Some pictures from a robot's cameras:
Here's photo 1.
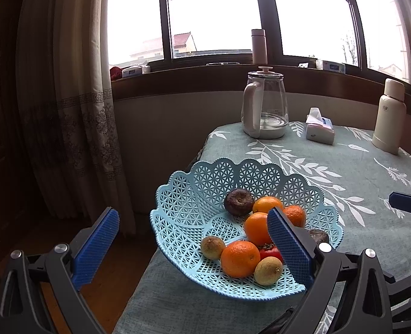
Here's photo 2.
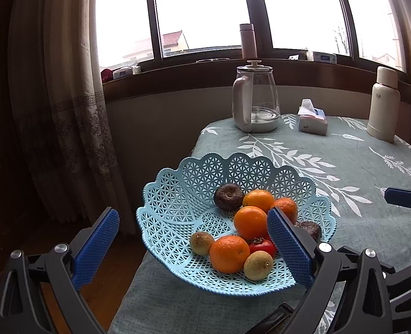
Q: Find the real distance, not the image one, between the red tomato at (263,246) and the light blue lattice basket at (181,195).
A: Best guess: 5.1 inches.
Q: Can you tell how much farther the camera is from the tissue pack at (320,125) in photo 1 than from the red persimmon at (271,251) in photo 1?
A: Roughly 11.7 inches.
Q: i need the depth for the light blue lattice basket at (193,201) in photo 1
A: Depth: 9.8 inches.
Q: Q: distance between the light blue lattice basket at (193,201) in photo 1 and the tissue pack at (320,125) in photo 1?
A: Looks like 17.7 inches.
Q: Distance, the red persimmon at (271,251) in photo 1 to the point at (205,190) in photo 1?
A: The distance is about 5.2 inches.
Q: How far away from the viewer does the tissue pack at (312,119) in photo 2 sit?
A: Roughly 18.4 inches from the viewpoint.
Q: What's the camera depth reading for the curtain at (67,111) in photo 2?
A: Somewhere near 29.1 inches.
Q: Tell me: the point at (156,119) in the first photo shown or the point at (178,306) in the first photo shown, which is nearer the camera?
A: It looks like the point at (178,306) in the first photo shown is nearer.
